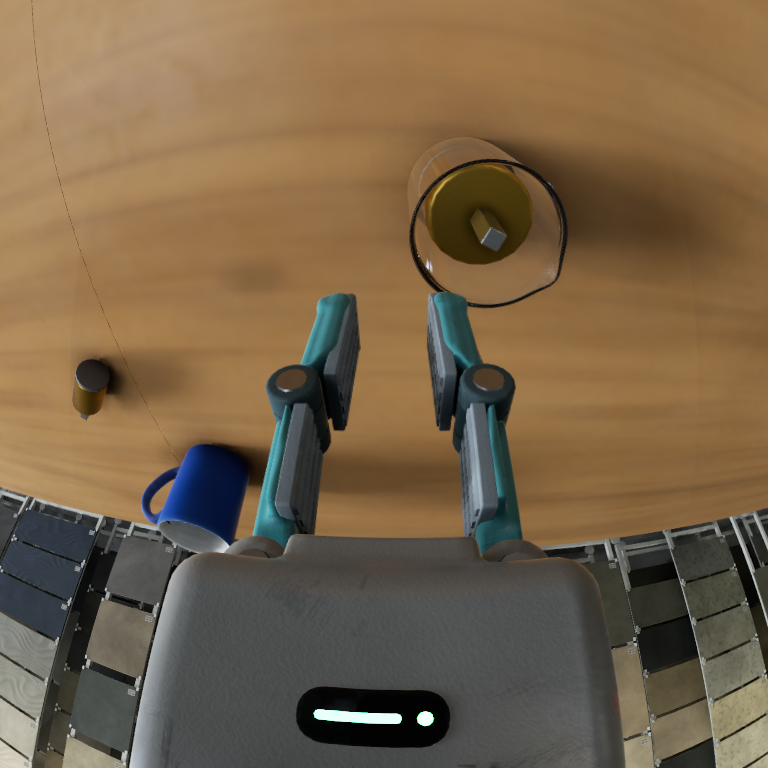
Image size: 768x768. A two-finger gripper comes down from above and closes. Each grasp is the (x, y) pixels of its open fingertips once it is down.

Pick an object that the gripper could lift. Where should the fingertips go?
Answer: [[67, 373], [130, 390]]

